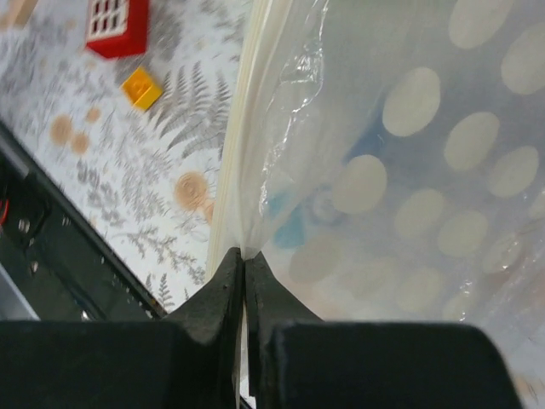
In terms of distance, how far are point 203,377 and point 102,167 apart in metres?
0.429

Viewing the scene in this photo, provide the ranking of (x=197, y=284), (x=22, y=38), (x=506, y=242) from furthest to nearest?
(x=22, y=38)
(x=197, y=284)
(x=506, y=242)

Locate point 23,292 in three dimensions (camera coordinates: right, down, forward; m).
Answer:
(-0.319, 0.113, 0.445)

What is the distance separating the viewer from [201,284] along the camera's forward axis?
0.367 m

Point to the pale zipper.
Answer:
[232,145]

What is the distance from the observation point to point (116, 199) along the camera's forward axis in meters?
0.413

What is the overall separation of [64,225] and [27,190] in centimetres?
7.9

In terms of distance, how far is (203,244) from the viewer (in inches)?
14.56

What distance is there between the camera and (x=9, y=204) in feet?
1.510

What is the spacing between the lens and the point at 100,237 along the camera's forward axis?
418 mm

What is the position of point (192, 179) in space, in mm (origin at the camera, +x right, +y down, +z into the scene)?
(-85, -26, 382)

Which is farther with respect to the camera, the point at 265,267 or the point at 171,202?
the point at 171,202

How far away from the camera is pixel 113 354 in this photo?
0.031 m

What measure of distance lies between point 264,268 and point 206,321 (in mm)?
44

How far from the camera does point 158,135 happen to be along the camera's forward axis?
401 millimetres

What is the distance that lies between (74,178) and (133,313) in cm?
18.4

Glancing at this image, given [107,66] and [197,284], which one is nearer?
[197,284]

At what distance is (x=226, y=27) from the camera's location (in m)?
0.385
